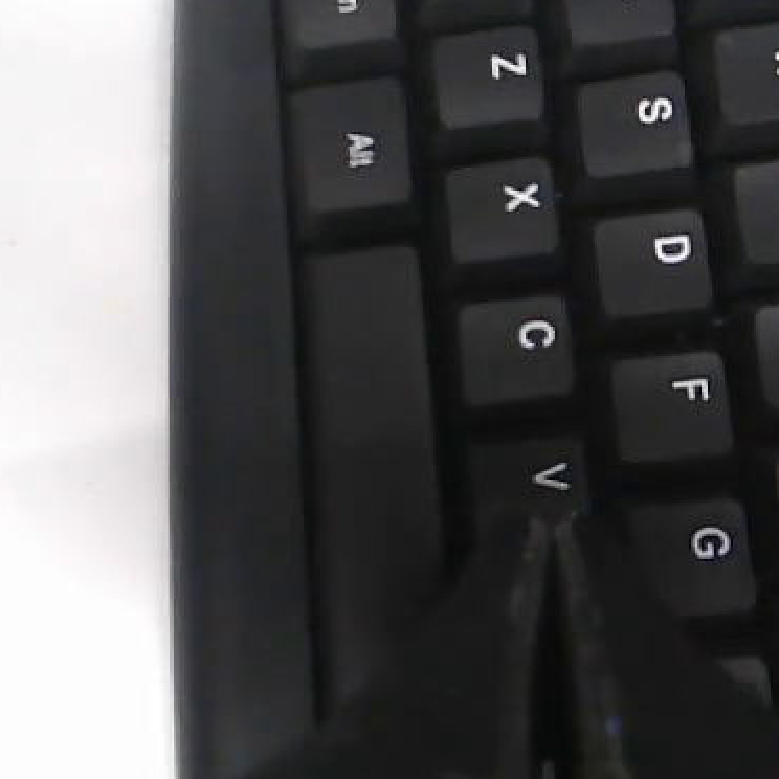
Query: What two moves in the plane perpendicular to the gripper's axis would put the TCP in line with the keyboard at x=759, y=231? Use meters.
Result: 0.028 m to the right, then 0.042 m up
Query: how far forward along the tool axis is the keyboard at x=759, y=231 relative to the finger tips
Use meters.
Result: 0.030 m
